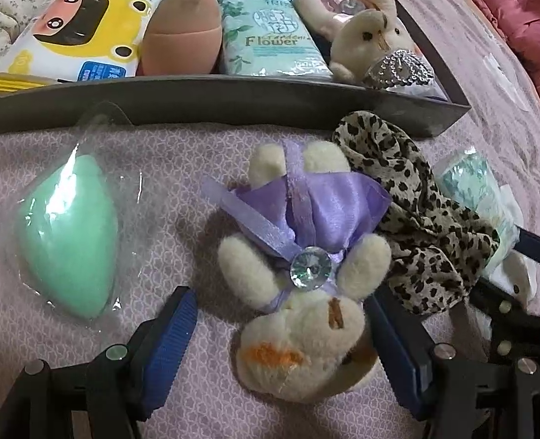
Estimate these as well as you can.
Pixel 101,202 closer than 7 inches to the lens? Yes or no?
Yes.
Of pixel 411,402 and pixel 112,236, which is a longer way from the camera?
Pixel 112,236 is further away.
Work out how far pixel 510,333 is from the camera's viewpoint.
4.6 inches from the camera.
Estimate, in the real 3D scene, the distance from pixel 151,97 to pixel 60,317.
3.7 inches
Find the depth of pixel 151,97.
4.2 inches or so.
Is it pixel 206,55 or pixel 60,317 that's farther from the camera?
Pixel 206,55 is deeper.
